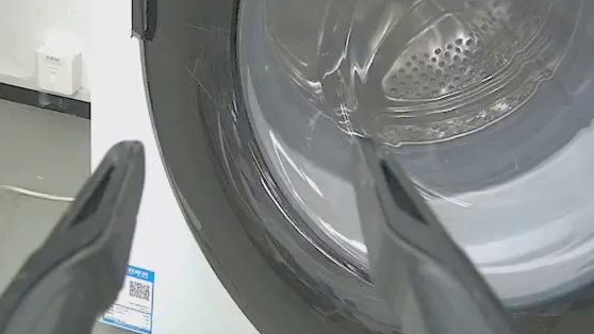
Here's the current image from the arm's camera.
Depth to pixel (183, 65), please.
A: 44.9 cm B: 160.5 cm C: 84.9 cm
A
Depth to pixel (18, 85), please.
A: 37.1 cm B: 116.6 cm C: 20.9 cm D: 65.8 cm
B
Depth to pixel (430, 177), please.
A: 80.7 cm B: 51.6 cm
B
